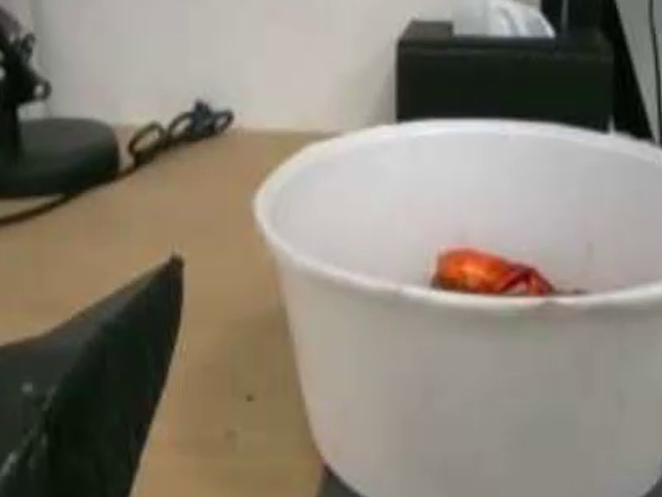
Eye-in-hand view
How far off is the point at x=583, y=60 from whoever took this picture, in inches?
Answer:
From the lens, the point at x=583, y=60 is about 27.6 inches away.
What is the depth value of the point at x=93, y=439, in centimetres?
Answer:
Relative to the camera, the point at x=93, y=439 sits at a depth of 10.0 centimetres.
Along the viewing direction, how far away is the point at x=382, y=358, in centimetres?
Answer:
The distance from the camera to the point at x=382, y=358 is 30.4 centimetres.
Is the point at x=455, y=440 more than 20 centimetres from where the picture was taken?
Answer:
yep
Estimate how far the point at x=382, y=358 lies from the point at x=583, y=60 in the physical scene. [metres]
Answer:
The direct distance between the point at x=583, y=60 and the point at x=382, y=358 works out to 0.476 metres.
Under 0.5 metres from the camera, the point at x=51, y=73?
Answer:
nope
